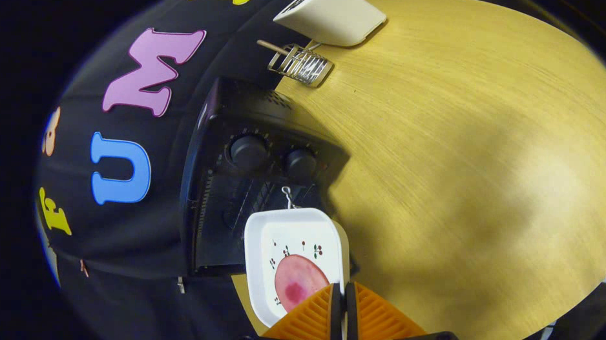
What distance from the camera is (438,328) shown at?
0.136 metres

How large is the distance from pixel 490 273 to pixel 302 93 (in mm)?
485

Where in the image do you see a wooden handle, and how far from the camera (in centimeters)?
(273, 47), 36.3 centimeters

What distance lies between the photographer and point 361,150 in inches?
11.31

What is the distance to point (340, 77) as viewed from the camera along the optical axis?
0.353 meters

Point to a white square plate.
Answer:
[264,262]

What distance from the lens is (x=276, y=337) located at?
6.6cm

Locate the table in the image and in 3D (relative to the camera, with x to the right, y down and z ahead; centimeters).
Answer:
(477, 153), at (16.9, -2.7, 15.9)

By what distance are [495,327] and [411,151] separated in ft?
0.865

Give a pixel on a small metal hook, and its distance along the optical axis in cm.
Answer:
(287,195), 27.5 cm

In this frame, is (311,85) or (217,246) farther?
(311,85)

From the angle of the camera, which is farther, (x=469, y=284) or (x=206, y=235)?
(x=206, y=235)

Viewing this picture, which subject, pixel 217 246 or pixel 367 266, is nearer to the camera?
pixel 367 266

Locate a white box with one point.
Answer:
(332, 14)

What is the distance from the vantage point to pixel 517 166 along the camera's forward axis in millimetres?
120

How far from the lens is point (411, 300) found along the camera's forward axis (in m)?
0.178

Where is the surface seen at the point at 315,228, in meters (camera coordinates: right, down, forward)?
(0.010, 0.059, 0.180)

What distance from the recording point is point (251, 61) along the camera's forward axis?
2.008 ft

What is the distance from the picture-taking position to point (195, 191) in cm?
22.5

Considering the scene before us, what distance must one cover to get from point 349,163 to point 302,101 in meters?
0.225

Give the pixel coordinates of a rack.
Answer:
(251, 199)

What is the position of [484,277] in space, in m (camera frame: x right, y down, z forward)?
(0.173, 0.116, 0.123)

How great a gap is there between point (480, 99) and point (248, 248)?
0.333 m
